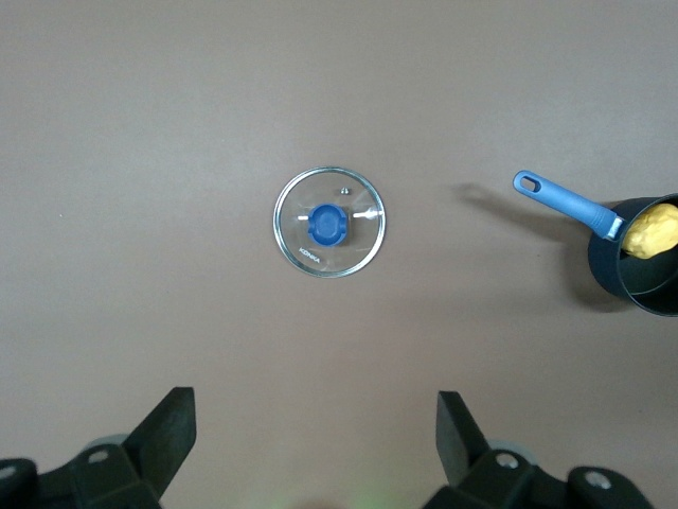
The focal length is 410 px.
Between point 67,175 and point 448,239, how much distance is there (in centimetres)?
60.8

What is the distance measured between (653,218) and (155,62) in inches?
29.95

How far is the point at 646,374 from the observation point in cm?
66.5

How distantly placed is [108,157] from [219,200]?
0.610 feet

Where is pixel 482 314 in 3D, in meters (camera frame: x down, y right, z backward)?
(0.089, 0.225, -0.657)

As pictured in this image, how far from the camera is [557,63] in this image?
1.978 feet

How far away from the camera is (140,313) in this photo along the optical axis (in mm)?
670

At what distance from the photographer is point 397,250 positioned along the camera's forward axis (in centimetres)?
64.7

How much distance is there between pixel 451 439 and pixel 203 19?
0.674 m

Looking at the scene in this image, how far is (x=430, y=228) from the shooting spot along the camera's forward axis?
0.641 meters

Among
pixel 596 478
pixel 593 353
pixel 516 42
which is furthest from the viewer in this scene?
pixel 593 353

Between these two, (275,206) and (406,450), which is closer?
(275,206)

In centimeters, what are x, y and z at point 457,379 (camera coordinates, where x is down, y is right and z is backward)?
(19.7, 18.9, -67.3)

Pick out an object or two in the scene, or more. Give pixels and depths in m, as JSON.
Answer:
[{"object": "potato", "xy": [652, 229], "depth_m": 0.574}, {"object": "pot", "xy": [641, 278], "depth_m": 0.633}]

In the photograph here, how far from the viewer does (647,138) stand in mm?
614

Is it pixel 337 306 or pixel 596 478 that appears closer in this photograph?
pixel 596 478

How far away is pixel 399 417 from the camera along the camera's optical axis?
0.684 metres

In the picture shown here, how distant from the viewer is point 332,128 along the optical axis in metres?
0.623
